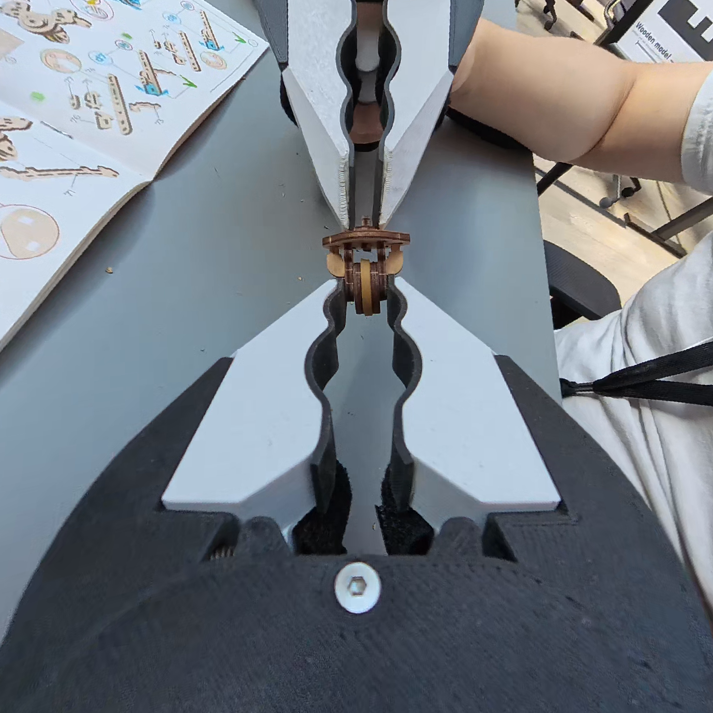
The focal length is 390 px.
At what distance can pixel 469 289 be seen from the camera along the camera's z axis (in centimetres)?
25.2

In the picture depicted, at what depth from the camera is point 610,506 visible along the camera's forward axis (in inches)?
2.54

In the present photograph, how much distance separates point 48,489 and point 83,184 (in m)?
0.113

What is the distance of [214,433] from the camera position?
7.9cm

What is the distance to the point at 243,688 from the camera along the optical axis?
4.7 cm

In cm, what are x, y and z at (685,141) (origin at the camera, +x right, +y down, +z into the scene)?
(27.7, -18.1, 29.9)

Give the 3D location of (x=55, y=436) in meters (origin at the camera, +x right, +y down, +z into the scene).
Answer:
(-0.098, 0.025, 0.135)

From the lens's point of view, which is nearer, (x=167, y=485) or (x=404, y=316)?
(x=167, y=485)

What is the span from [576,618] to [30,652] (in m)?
0.067

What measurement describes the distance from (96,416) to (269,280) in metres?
0.089

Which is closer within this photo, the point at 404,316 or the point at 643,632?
the point at 643,632

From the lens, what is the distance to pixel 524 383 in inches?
3.41

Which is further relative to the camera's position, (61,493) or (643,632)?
(61,493)

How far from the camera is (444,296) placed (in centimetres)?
24.0

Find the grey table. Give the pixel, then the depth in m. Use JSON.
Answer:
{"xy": [206, 253], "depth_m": 0.179}

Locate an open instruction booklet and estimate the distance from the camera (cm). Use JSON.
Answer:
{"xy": [56, 78], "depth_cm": 16.8}

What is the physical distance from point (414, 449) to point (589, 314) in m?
0.558

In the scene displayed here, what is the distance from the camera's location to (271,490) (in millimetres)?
70

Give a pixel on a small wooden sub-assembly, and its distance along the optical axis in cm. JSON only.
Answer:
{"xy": [365, 279], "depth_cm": 13.4}

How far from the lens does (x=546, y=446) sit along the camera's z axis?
0.242ft
